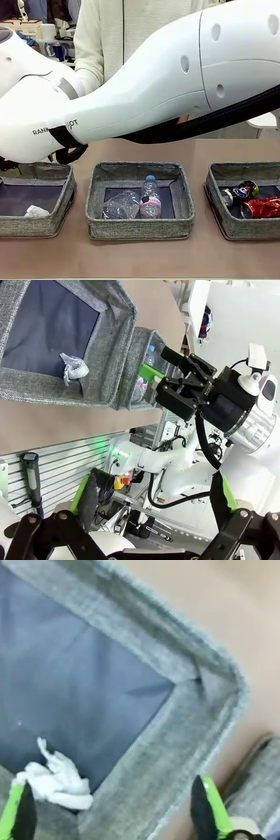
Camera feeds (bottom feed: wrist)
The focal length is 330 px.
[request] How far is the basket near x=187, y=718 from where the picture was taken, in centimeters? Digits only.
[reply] 30.0
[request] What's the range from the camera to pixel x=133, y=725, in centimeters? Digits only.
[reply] 30.4
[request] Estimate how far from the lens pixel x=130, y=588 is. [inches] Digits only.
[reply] 9.0
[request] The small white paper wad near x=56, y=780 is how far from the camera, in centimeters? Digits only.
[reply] 28.2
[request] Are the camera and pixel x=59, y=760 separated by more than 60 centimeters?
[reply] No
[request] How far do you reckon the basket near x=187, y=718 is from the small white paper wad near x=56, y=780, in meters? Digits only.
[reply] 0.129
